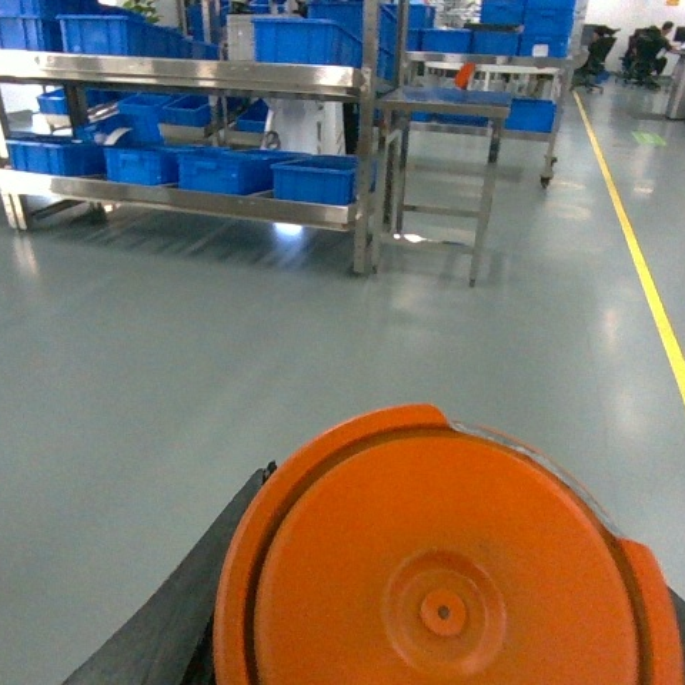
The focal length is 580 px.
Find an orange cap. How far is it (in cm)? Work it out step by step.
Pixel: (445, 564)
Edge pixels: (230, 544), (641, 544)
Span in pixels = 641 - 230 = 411 px
True span ≈ 5.1 cm
Depth = focal length · true span / span in pixels = 580 · 5.1 / 411 = 7.2 cm
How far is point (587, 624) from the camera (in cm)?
7.1
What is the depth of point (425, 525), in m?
0.07
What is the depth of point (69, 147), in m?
2.75
